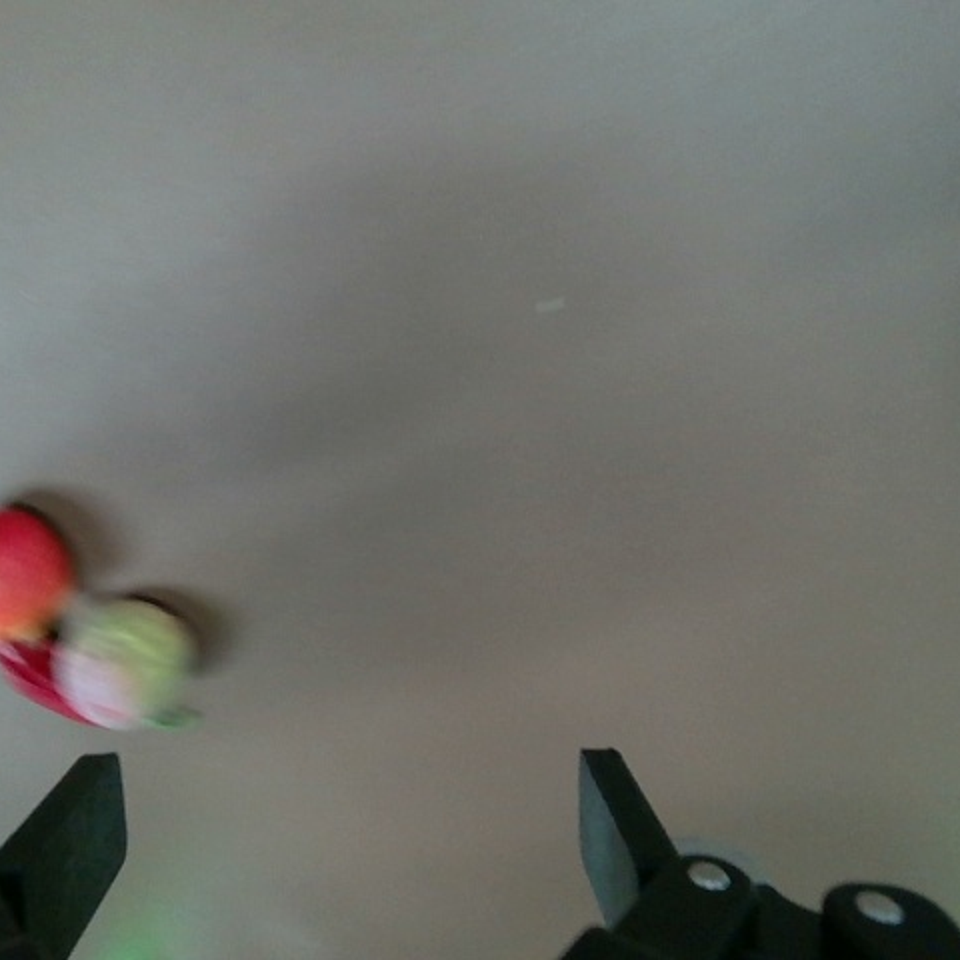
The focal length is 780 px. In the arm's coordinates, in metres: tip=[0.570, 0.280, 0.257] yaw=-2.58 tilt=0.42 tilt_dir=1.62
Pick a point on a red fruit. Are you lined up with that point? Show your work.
Red fruit: at (1, 571)
Where the gripper would land: (486, 365)
Error right in the picture ≈ -0.277 m
Error up in the picture ≈ -0.126 m
Picture right, in the arm's axes = (cos(yaw), sin(yaw)) = (cos(-2.58), sin(-2.58)) = (-0.846, -0.533)
Picture up, in the arm's axes = (-sin(yaw), cos(yaw)) = (0.533, -0.846)
Move = error right × picture right + error up × picture up = -0.277 × (-0.846, -0.533) + (-0.126) × (0.533, -0.846) = (0.167, 0.254) m
New position = tip + move = (0.570, 0.280) + (0.167, 0.254) = (0.737, 0.534) m
Distance to move = √(0.167² + 0.254²) = 0.304 m
Lined up (within 0.02 m)? 0.304 ≥ 0.02, so no
